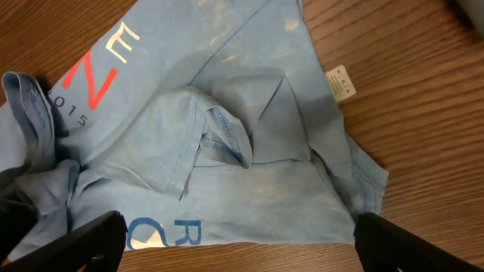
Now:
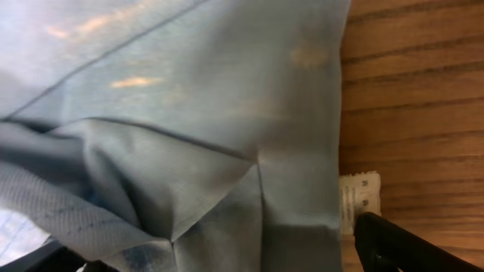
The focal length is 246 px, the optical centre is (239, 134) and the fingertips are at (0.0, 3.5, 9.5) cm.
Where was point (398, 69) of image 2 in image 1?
[334, 13]
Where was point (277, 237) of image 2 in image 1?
[306, 109]
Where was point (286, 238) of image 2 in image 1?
[310, 108]
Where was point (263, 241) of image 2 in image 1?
[300, 114]
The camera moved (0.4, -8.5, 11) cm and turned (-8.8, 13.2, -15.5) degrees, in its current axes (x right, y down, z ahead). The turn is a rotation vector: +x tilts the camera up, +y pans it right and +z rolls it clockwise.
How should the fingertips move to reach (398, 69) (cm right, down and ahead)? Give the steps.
Match in image 1: (334, 13)
Lens distortion: small
Without the rotation = (334, 13) rotated by (8.8, -13.2, 15.5) degrees = (312, -2)
Shift in x = 312 − 398 = -86 px
Pixels from centre = 312 − 239 = 73 px
Depth = (focal length × move right − pixels from centre × move ahead) / shift = (246 × 0.4 − 73 × 11) / (-86) = (98.4 − 803) / (-86) = -704.6 / (-86) = 8.2 cm
Right of the camera = (x − centre x) × depth / focal length = (398 − 239) × 8.2 / 246 = 5.3 cm
Down from the camera = (y − centre y) × depth / focal length = (69 − 134) × 8.2 / 246 = -2.2 cm
Offset = (right, down, depth) − fingertips = (5.3, -2.2, 8.2) − (0.0, 3.5, 9.5) = (5.3, -5.7, -1.3) cm
Between the fingers? no
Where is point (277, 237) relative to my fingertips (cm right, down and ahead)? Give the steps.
Match in image 1: (306, 109)
Lens distortion: small
Without the rotation = (306, 109) rotated by (8.8, -13.2, 15.5) degrees = (258, 83)
Shift in y = 83 − 237 = -154 px
Pixels from centre = 83 − 134 = -51 px
Depth = (focal length × move down − pixels from centre × move ahead) / shift = (246 × (-8.5) − (-51) × 11) / (-154) = (-2091 − (-561)) / (-154) = -1530 / (-154) = 9.9 cm
Right of the camera = (x − centre x) × depth / focal length = (277 − 239) × 9.9 / 246 = 1.5 cm
Down from the camera = (y − centre y) × depth / focal length = (237 − 134) × 9.9 / 246 = 4.1 cm
Offset = (right, down, depth) − fingertips = (1.5, 4.1, 9.9) − (0.0, 3.5, 9.5) = (1.5, 0.6, 0.4) cm
Between the fingers? yes
